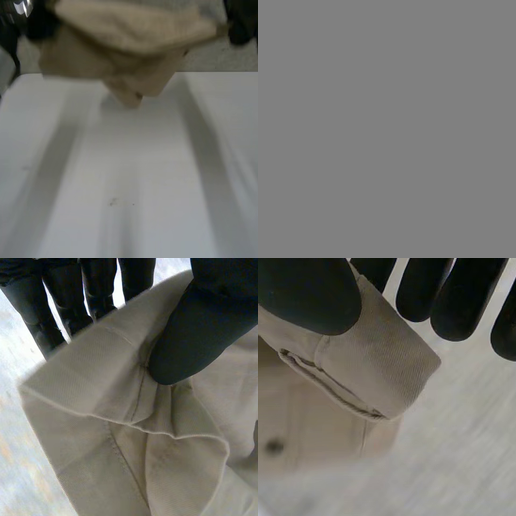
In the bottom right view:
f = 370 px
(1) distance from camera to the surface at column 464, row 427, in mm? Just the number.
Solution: 621
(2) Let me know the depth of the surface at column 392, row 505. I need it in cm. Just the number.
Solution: 63.7
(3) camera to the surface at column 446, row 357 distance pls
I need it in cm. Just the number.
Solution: 62.6
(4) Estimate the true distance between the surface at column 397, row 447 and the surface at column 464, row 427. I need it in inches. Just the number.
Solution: 4.6
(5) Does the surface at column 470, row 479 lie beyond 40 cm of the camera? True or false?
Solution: true
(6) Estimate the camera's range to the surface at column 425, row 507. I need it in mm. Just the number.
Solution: 629
